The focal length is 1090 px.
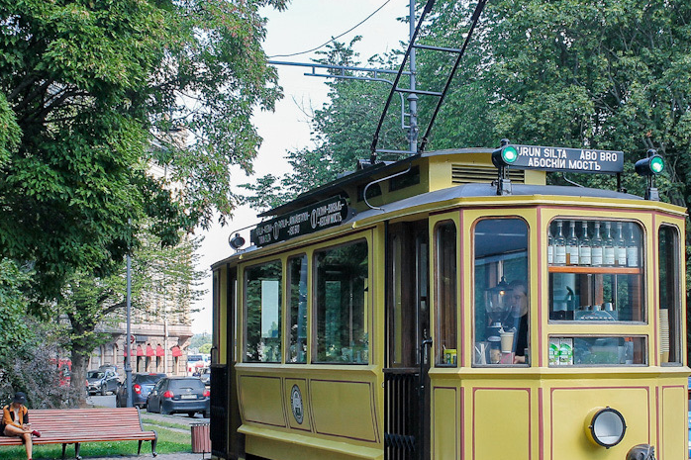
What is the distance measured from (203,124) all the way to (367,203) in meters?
13.6

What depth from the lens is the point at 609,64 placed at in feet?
87.2

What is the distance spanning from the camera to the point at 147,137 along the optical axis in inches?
529

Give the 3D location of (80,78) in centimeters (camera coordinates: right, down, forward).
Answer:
(-248, -142, 1054)

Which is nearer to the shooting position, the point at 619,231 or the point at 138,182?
the point at 619,231

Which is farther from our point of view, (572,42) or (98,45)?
(572,42)

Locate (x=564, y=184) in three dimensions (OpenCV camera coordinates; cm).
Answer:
(205, -43, 1007)

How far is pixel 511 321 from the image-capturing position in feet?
24.4

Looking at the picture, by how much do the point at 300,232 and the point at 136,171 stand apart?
3.39 m

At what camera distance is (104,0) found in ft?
36.6

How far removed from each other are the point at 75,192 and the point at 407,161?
142 inches

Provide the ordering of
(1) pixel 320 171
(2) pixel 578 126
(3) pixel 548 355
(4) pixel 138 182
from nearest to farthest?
(3) pixel 548 355 → (4) pixel 138 182 → (2) pixel 578 126 → (1) pixel 320 171

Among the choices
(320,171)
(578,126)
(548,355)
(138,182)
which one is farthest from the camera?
(320,171)

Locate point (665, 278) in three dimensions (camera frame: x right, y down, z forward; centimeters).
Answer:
(236, 36, 785)

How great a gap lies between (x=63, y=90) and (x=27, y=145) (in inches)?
30.6

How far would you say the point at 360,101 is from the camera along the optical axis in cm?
4022

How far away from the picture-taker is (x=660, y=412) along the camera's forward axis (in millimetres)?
7475

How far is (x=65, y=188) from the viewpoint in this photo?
35.1ft

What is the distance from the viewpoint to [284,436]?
10.6 meters

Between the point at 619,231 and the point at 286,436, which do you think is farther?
the point at 286,436

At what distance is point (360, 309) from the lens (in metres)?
8.83

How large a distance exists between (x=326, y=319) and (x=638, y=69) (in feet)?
60.6

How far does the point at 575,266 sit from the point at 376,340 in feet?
5.98
